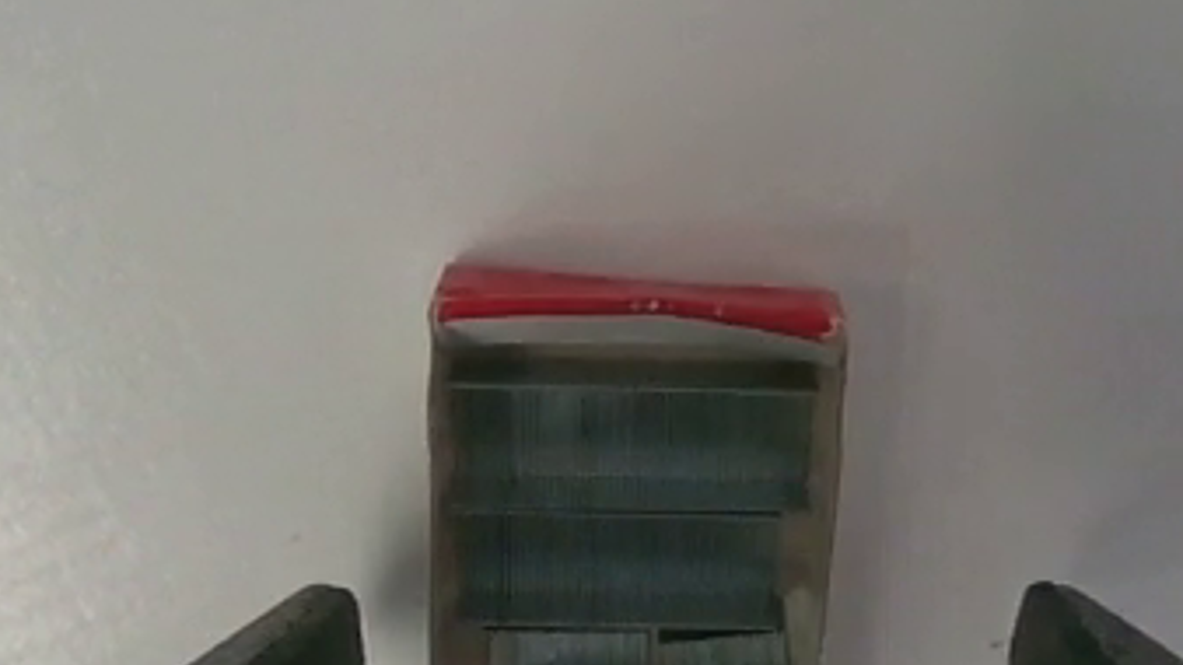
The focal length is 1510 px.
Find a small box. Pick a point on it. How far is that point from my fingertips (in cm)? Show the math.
Where the fingertips would meet: pixel (684, 616), depth ≈ 14.9 cm
Small box: pixel (631, 397), depth ≈ 14.1 cm
Forward = object depth - fingertip depth = 14.1 - 14.9 = -0.8 cm
Right of the fingertips ≈ -0.5 cm
Down from the fingertips ≈ -2.1 cm
Straight-line distance = √(forward² + right² + down²) = √((-0.8)² + (-0.5)² + (-2.1)²) = 2.3 cm
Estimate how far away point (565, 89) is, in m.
0.137
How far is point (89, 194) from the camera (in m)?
0.139
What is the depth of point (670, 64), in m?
0.137
